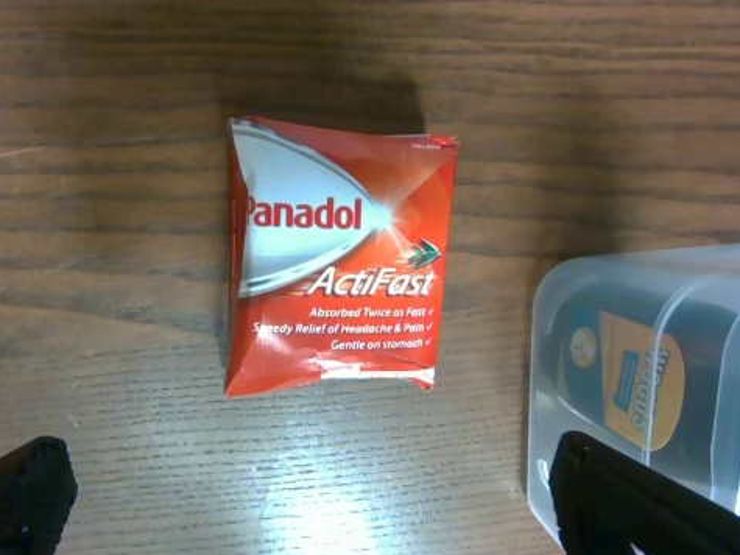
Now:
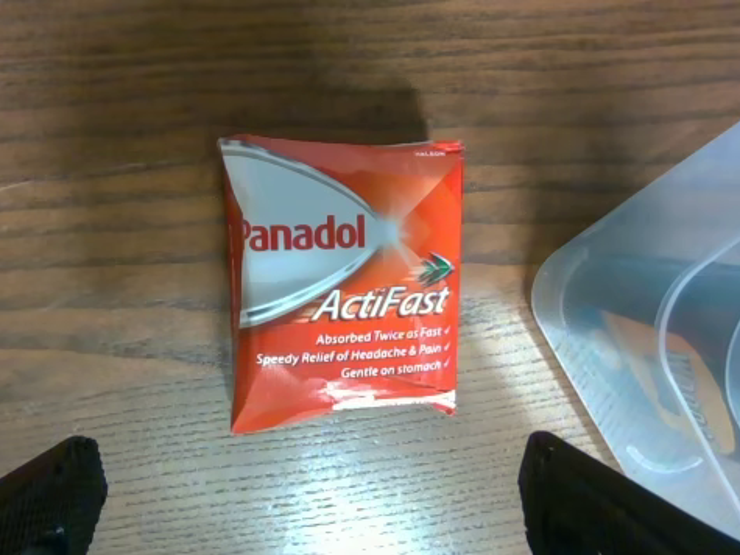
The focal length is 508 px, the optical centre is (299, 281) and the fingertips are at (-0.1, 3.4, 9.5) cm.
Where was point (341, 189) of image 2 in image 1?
[342, 173]
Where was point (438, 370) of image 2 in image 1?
[420, 347]
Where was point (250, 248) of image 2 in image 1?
[253, 223]
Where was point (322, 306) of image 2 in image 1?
[317, 282]
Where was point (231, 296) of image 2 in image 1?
[231, 268]
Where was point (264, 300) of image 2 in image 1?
[263, 272]
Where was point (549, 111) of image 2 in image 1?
[539, 114]
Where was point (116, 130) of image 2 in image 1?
[129, 103]
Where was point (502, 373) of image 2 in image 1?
[477, 357]
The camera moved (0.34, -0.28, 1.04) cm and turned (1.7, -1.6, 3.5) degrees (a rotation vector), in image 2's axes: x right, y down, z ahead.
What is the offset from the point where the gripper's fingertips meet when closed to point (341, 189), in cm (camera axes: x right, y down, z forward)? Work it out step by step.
Match in image 1: (342, 173)
Lens distortion: small
Without the rotation = (342, 173) rotated by (-1.7, 1.6, -3.5) degrees = (350, 186)
Parallax in x = 350 − 341 = 9 px, too small to triangulate
Depth by eye ≈ 13.8 cm
Right of the camera = (x − centre x) × depth / focal length = (341 − 299) × 13.8 / 508 = 1.1 cm
Down from the camera = (y − centre y) × depth / focal length = (189 − 281) × 13.8 / 508 = -2.5 cm
Offset = (right, down, depth) − fingertips = (1.1, -2.5, 13.8) − (-0.1, 3.4, 9.5) = (1.2, -5.9, 4.3) cm
If I closed now, would that point be between the fingertips? no
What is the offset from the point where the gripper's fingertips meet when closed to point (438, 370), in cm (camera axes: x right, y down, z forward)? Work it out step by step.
Match in image 1: (420, 347)
Lens distortion: small
Without the rotation = (420, 347) rotated by (-1.7, 1.6, -3.5) degrees = (440, 355)
Parallax in y = 355 − 370 = -15 px
Pixels from centre = 355 − 281 = 74 px
Depth = (focal length × move down − pixels from centre × move ahead) / parallax = (508 × (-0.28) − 74 × 1.04) / (-15) = (-142.24 − 76.96) / (-15) = -219.2 / (-15) = 14.6 cm
Right of the camera = (x − centre x) × depth / focal length = (438 − 299) × 14.6 / 508 = 4.0 cm
Down from the camera = (y − centre y) × depth / focal length = (370 − 281) × 14.6 / 508 = 2.6 cm
Offset = (right, down, depth) − fingertips = (4.0, 2.6, 14.6) − (-0.1, 3.4, 9.5) = (4.1, -0.8, 5.1) cm
If I closed now, would that point be between the fingertips? no
